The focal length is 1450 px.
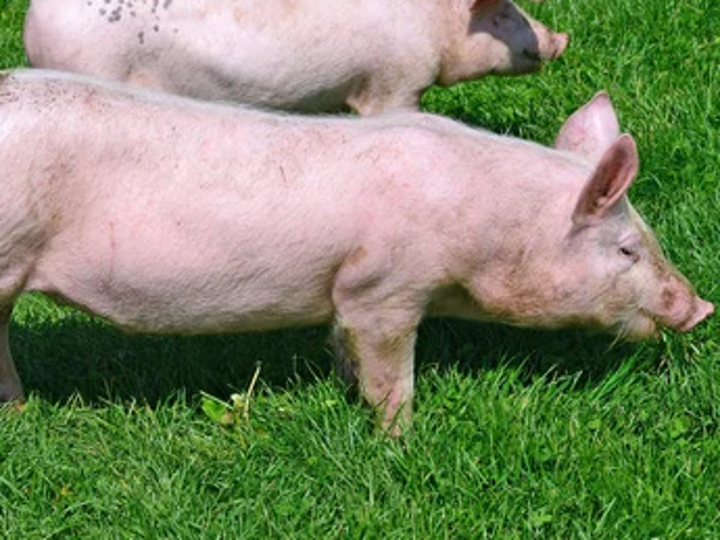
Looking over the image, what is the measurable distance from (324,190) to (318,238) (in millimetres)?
116

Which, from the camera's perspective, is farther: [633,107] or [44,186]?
[633,107]

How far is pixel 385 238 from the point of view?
3482 mm

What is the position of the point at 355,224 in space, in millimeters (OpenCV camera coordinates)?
(-10, -110, 3481)

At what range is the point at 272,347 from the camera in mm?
4168

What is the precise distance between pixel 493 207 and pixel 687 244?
1.11 m

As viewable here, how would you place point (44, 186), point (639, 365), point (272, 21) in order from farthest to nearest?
point (272, 21), point (639, 365), point (44, 186)

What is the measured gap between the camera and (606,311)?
3.72 m

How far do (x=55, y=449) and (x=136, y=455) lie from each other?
8.1 inches

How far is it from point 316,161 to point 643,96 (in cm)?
226

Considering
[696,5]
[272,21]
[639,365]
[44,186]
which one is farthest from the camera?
[696,5]

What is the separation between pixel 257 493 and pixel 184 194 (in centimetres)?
73

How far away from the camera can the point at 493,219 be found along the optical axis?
3531 millimetres

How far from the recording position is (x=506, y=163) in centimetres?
361

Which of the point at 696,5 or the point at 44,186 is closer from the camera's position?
the point at 44,186

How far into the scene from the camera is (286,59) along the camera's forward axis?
4797 mm

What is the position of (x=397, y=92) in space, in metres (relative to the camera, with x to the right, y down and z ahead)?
(0.13, -0.62, 5.05)

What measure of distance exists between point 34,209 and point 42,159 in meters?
0.12

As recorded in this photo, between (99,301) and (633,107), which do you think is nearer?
(99,301)

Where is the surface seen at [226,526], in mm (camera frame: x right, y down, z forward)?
(-308, 591, 3349)

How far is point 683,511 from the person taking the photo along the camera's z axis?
3287mm

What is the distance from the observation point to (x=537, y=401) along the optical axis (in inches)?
147

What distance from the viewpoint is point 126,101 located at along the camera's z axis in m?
3.45
